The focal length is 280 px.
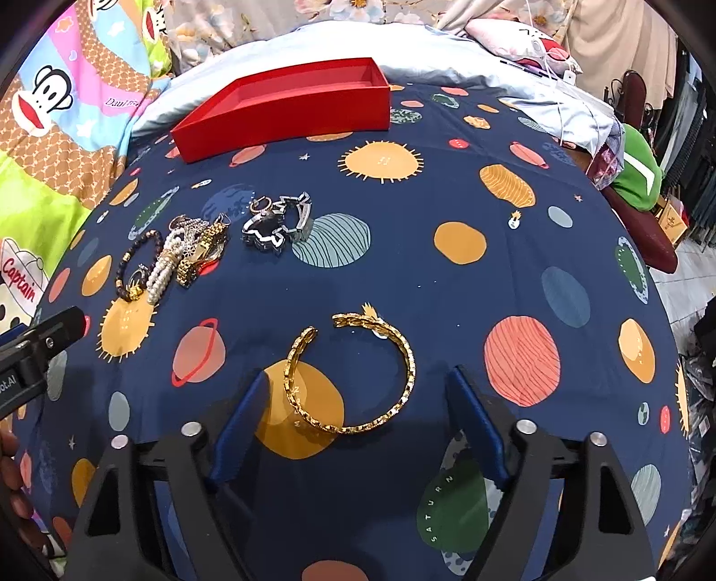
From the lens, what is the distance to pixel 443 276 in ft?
0.492

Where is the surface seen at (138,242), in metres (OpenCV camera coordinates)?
(-0.198, -0.053, 0.186)

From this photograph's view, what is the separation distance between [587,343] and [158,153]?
549mm

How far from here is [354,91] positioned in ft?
0.674

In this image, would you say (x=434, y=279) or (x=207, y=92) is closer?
(x=434, y=279)

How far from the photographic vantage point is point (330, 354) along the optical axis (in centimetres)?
13.0

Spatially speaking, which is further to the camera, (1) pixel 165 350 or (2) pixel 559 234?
(2) pixel 559 234

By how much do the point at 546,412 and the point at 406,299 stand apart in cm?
9.5

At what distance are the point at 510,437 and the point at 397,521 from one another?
0.063m

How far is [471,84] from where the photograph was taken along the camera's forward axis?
1.212ft

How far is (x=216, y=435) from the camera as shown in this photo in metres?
0.068

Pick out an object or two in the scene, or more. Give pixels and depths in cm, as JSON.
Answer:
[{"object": "red tray", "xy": [286, 111], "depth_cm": 21.9}, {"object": "blanket", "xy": [447, 277], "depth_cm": 14.9}]

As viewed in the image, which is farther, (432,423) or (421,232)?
(421,232)

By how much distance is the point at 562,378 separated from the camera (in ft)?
0.371

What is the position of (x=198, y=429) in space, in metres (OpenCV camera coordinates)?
(-0.048, 0.038, 0.066)

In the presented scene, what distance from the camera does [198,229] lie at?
0.601 ft

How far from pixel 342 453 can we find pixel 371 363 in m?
0.044

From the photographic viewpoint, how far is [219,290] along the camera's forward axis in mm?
155
